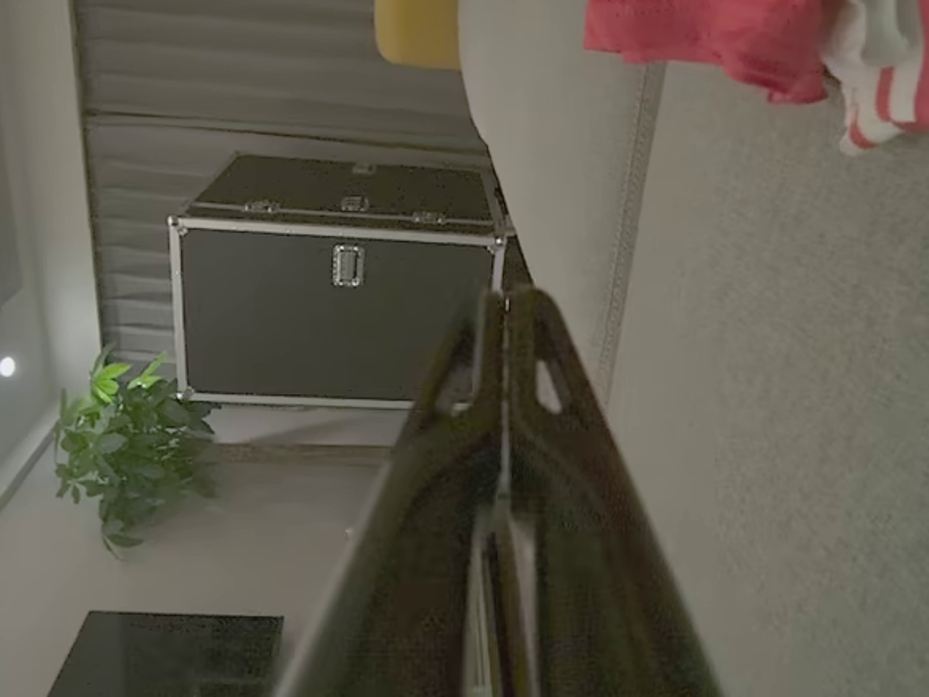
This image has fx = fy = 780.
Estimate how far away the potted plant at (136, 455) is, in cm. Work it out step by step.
Real size ≈ 60.3 cm
Endpoints: (82, 395), (178, 501)
Apparent size = √((178 - 82)² + (501 - 395)²) = 143 px
Distance = focal length × real size / apparent size = 780 × 60.3 / 143 = 328.9 cm
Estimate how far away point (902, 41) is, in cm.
15.8
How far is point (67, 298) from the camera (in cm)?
388.5
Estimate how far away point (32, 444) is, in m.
3.626
